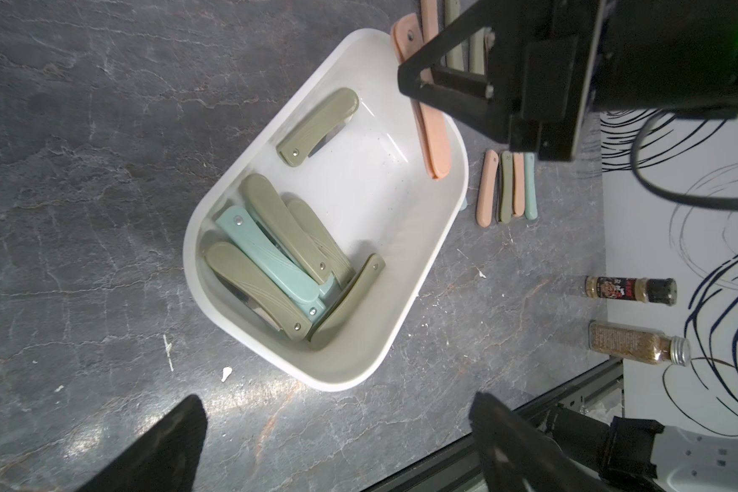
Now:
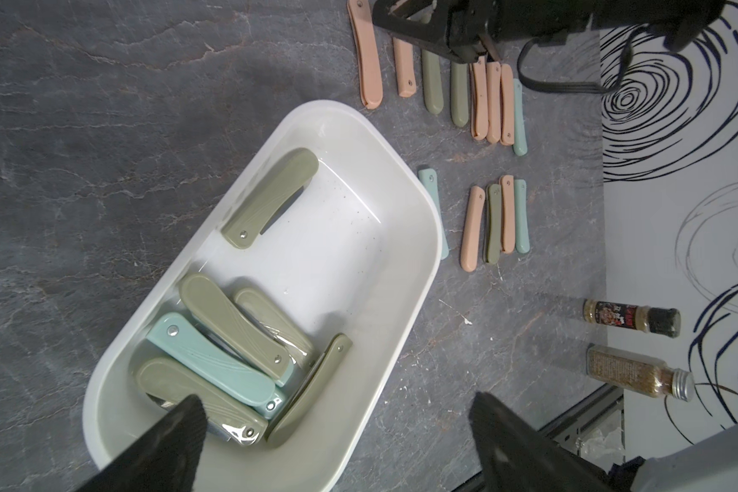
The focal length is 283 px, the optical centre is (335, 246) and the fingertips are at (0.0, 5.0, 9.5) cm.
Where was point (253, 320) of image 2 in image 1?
[302, 227]
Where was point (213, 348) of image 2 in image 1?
[269, 244]
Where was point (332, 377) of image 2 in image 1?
[367, 292]
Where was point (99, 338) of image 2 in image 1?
[172, 224]
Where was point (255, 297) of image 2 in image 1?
[304, 208]
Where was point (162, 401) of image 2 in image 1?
[227, 281]
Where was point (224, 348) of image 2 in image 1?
[279, 246]
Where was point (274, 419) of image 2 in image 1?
[316, 322]
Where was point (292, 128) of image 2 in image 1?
[339, 62]
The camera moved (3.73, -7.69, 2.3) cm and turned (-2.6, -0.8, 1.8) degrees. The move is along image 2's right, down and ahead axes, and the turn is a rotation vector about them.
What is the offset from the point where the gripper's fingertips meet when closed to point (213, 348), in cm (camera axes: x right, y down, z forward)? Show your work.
Match in image 1: (269, 244)
Lens distortion: small
Without the rotation = (269, 244) rotated by (2.6, 0.8, -1.8) degrees = (273, 233)
Parallax in y = 233 − 348 = -115 px
Pixels from centre = 233 − 246 = -13 px
Depth = (focal length × move down − pixels from centre × move ahead) / parallax = (283 × (-7.69) − (-13) × 2.3) / (-115) = (-2176.27 − (-29.9)) / (-115) = -2146.37 / (-115) = 18.7 cm
Right of the camera ≈ -8.1 cm
Down from the camera ≈ 6.4 cm
From the fingertips = (right, down, depth) − fingertips = (-8.1, 6.4, 18.7) − (0.0, 5.0, 9.5) = (-8.1, 1.4, 9.2) cm
If I closed now, would that point be between the fingertips? no
